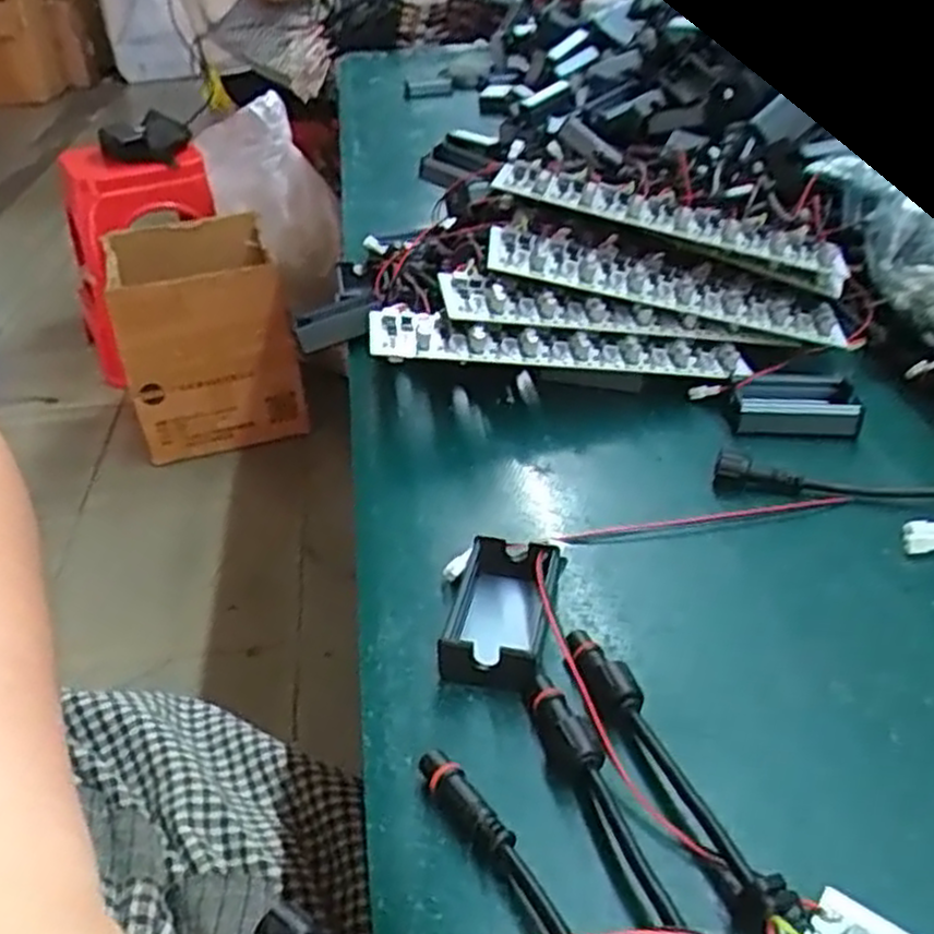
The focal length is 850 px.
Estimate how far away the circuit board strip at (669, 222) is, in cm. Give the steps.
Edges: (495, 174), (847, 269)
True size ≈ 18.5 cm
Size in the image = √((847 - 495)² + (269 - 174)²) = 365 px
Distance from the camera = focal length · true size / size in the image = 850 · 18.5 / 365 = 43.1 cm
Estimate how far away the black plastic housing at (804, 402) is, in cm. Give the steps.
Edges: (729, 403), (864, 409)
True size ≈ 6.0 cm
Size in the image = √((864 - 729)² + (409 - 403)²) = 135 px
Distance from the camera = focal length · true size / size in the image = 850 · 6.0 / 135 = 37.8 cm
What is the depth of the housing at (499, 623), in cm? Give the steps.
Edges: (503, 539), (470, 685)
True size ≈ 4.9 cm
Size in the image = √((503 - 470)² + (685 - 539)²) = 150 px
Distance from the camera = focal length · true size / size in the image = 850 · 4.9 / 150 = 27.8 cm
